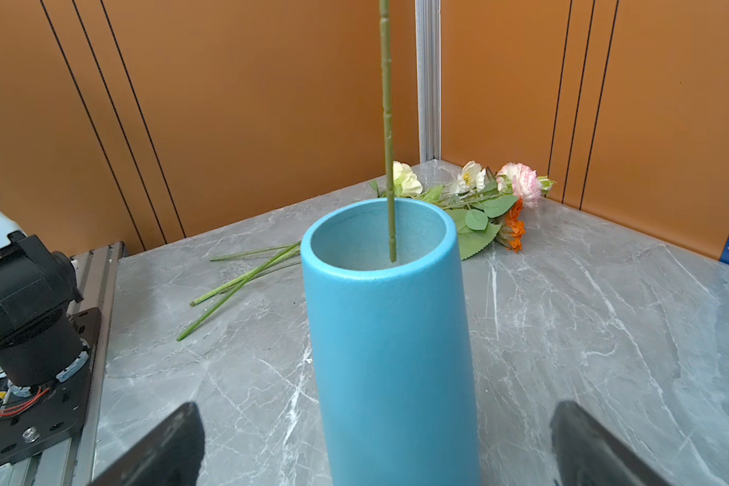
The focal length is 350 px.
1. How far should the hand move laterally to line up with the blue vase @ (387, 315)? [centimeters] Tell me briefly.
Best guess: 0.5 centimetres right.
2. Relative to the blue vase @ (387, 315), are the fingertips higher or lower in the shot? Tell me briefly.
In the shot, the fingertips appear lower than the blue vase @ (387, 315).
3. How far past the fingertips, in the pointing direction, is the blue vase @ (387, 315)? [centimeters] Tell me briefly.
About 4.3 centimetres, forward only.
